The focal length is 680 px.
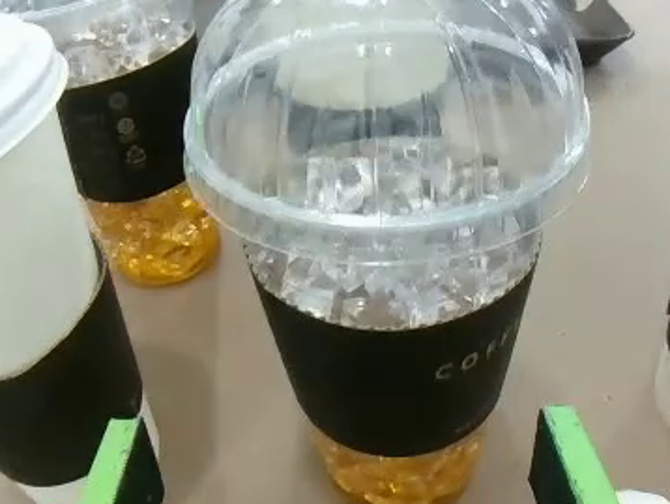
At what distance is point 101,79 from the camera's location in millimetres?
245

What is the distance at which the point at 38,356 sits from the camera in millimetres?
174

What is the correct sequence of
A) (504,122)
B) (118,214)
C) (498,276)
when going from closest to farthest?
(504,122)
(498,276)
(118,214)

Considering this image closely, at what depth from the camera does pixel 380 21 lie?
0.118m

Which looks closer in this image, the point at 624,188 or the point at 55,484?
the point at 55,484

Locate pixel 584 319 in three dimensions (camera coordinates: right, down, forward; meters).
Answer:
(0.109, 0.031, 0.285)

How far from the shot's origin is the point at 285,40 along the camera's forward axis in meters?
0.123

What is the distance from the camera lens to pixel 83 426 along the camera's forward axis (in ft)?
0.650

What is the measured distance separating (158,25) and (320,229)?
16.4 centimetres

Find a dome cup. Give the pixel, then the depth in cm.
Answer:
(388, 240), 11.8 cm

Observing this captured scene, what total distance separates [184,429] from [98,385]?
0.070m

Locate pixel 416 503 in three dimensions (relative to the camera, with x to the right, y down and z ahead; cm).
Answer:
(2.6, 8.4, 21.5)

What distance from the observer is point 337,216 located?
4.66 inches

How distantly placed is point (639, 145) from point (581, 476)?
1.058ft

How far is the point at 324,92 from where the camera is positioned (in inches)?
4.70

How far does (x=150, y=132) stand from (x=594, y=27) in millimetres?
383

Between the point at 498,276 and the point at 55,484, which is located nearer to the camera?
the point at 498,276

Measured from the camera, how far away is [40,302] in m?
0.168
